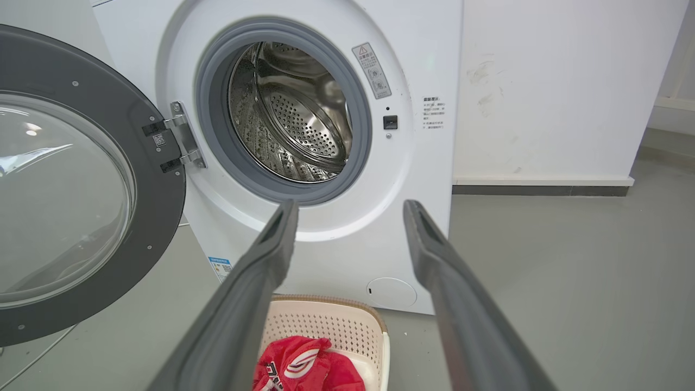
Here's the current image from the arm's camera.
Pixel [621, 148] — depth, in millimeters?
862 mm
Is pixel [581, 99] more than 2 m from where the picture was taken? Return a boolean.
False
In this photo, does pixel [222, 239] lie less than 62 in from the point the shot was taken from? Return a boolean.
True
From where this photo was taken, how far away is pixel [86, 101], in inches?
15.6 in
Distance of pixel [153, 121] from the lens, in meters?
0.482 m
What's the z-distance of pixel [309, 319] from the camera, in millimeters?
585 mm
